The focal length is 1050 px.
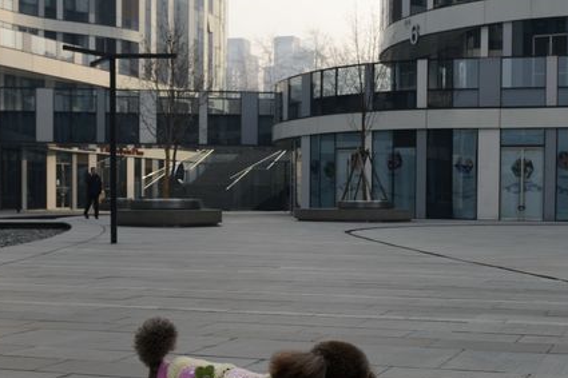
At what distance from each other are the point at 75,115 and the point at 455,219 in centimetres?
2252

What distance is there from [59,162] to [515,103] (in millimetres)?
30605

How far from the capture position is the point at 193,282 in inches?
582

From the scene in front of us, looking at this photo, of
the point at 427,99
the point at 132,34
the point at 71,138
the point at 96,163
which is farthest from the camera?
the point at 132,34

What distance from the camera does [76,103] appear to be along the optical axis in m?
54.8

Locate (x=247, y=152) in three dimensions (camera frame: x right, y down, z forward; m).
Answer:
(-2.13, -2.12, 61.36)

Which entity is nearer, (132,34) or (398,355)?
(398,355)

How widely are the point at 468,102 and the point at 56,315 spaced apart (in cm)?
3279

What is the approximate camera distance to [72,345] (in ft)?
29.2

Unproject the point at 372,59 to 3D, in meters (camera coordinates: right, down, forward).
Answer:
(4.20, -6.19, 50.09)

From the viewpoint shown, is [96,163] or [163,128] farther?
[96,163]

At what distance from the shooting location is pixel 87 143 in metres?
55.0

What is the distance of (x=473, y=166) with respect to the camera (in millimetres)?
41897

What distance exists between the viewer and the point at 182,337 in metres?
9.29

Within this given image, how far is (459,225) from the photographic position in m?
36.1

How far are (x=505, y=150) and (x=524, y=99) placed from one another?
2107 mm

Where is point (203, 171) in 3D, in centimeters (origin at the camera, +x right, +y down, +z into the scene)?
(-465, -100, 6046)

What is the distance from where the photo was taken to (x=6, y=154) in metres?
59.0

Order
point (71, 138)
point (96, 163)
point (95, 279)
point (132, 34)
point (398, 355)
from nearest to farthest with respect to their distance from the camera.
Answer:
point (398, 355) → point (95, 279) → point (71, 138) → point (96, 163) → point (132, 34)

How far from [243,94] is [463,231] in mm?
26361

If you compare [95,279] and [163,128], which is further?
[163,128]

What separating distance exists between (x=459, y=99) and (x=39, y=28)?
3939 centimetres

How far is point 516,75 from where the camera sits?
41333 millimetres
